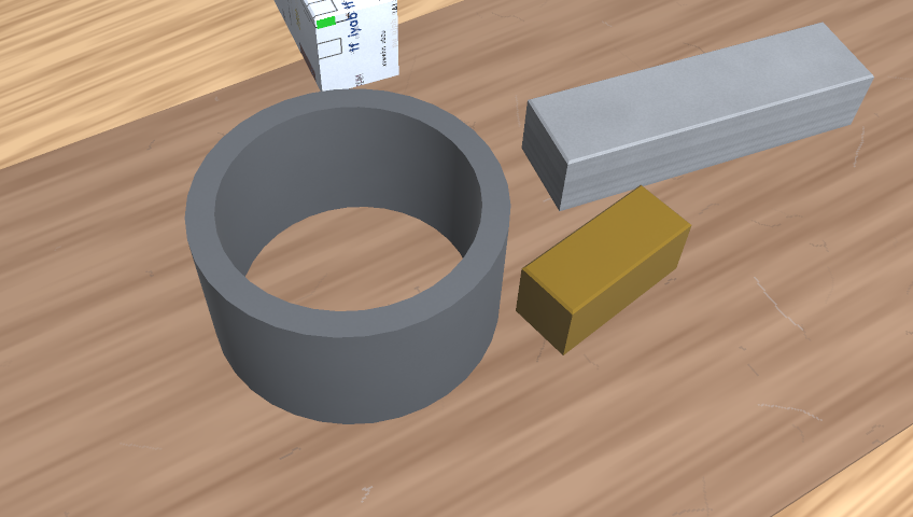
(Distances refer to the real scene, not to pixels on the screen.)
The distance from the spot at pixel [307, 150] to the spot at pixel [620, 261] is 10cm.
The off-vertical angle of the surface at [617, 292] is 0 deg.
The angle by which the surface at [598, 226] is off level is 0 deg.
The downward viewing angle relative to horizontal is 53 deg.
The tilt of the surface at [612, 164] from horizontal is 90 deg.
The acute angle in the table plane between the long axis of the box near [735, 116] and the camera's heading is 66 deg.
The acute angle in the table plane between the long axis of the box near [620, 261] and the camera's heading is 47 deg.
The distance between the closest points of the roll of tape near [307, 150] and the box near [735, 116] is 3cm.
